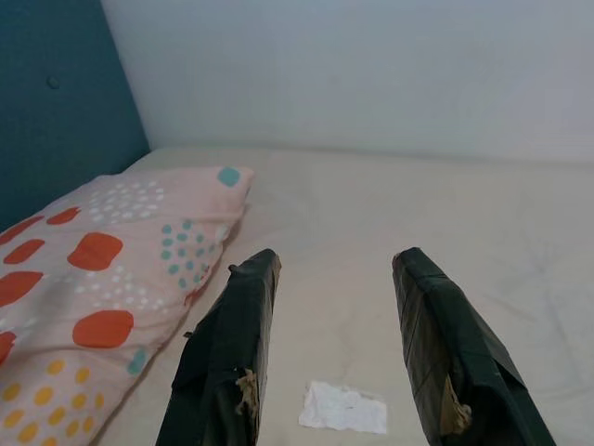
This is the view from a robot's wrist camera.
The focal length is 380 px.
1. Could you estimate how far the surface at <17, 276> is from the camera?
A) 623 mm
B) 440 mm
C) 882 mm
B)
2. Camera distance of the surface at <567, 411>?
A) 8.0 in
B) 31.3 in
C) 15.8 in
C)
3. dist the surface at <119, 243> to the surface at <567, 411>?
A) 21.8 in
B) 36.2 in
A)
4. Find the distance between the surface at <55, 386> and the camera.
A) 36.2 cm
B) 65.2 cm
A)
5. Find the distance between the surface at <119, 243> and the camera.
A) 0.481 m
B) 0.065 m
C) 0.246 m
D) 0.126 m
A)
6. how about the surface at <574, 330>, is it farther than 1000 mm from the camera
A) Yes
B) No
B)
